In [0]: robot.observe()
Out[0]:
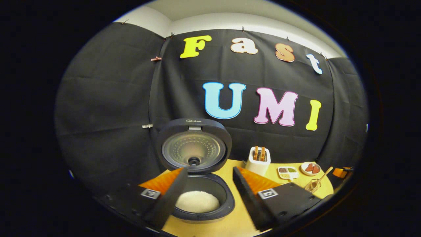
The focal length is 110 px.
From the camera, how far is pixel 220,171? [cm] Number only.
58.7
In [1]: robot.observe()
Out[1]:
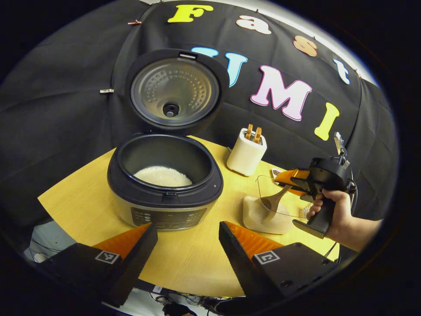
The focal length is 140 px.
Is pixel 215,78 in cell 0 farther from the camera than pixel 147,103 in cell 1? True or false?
true
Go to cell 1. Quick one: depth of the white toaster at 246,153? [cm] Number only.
53.0
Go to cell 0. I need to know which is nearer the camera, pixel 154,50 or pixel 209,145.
pixel 209,145
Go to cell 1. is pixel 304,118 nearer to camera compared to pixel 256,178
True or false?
false
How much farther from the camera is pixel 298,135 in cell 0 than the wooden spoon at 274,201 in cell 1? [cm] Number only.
30.7
